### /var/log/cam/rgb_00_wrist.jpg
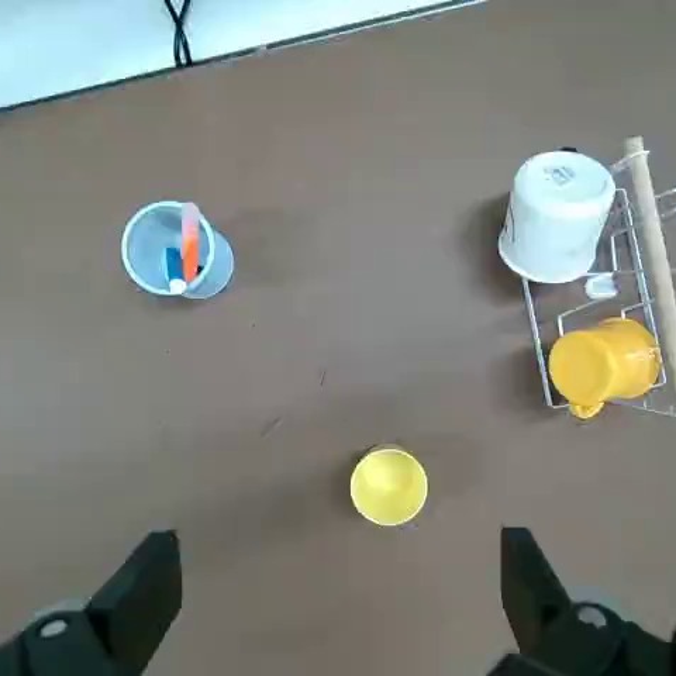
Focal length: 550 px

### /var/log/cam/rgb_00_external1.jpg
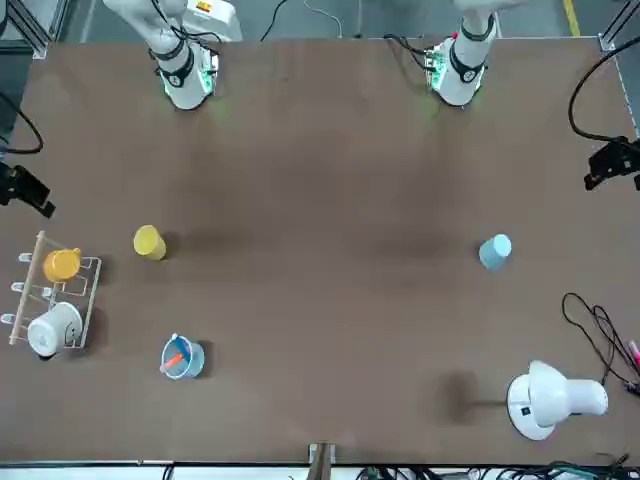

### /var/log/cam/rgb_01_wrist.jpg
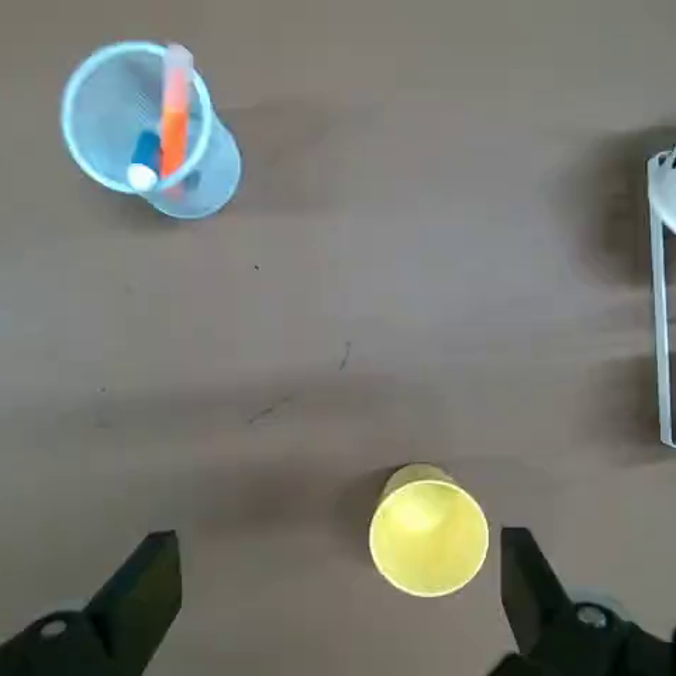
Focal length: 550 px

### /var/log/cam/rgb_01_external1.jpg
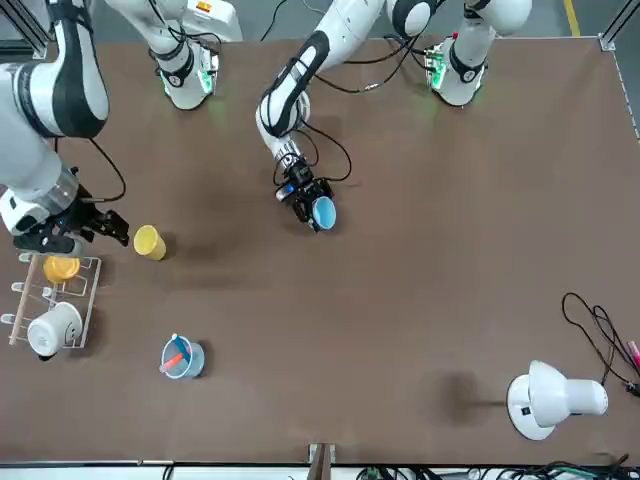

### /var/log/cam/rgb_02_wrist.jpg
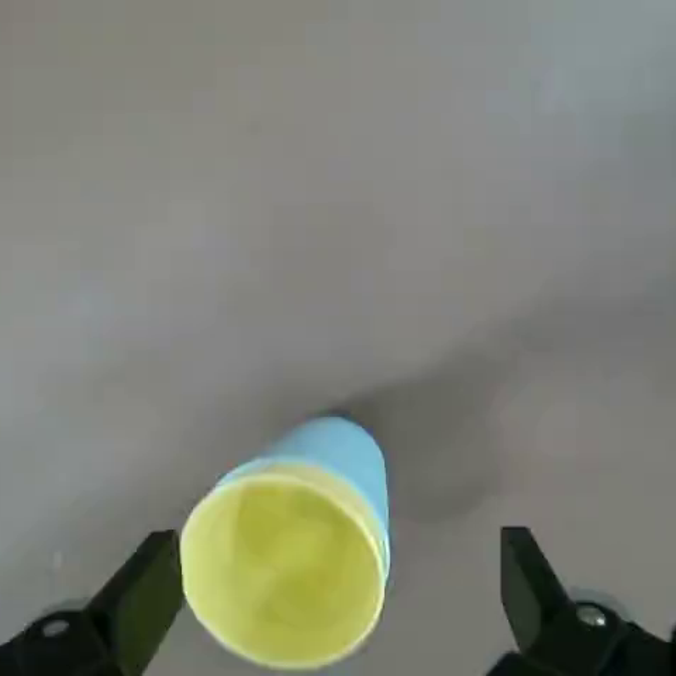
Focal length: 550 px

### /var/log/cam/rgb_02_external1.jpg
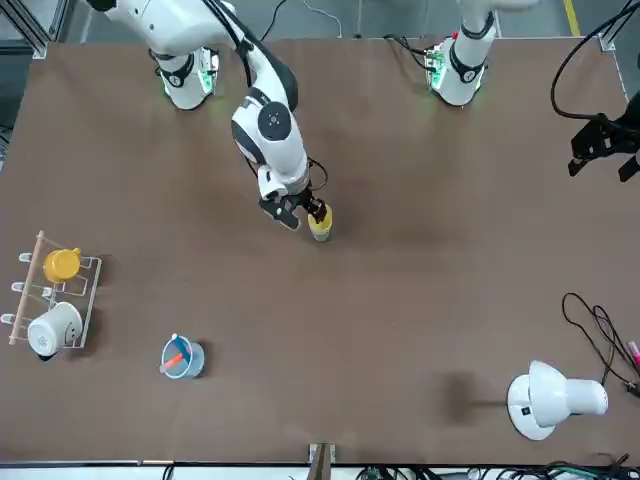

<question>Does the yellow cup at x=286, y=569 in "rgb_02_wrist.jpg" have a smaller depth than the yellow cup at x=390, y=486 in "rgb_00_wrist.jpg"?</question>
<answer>yes</answer>
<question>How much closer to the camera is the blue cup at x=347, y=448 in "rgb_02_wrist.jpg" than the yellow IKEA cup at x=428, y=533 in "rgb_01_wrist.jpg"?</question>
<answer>6.2 in</answer>
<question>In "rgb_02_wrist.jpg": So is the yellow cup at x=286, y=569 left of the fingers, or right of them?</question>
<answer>left</answer>
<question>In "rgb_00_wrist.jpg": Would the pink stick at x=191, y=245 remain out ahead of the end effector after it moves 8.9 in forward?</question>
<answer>yes</answer>
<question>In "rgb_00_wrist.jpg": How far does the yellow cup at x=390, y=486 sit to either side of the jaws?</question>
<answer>right 0.9 in</answer>
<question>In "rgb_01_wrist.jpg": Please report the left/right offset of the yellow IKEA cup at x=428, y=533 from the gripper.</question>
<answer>right 1.8 in</answer>
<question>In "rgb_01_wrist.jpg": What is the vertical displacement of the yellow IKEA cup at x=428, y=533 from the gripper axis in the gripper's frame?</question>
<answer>down 4.4 in</answer>
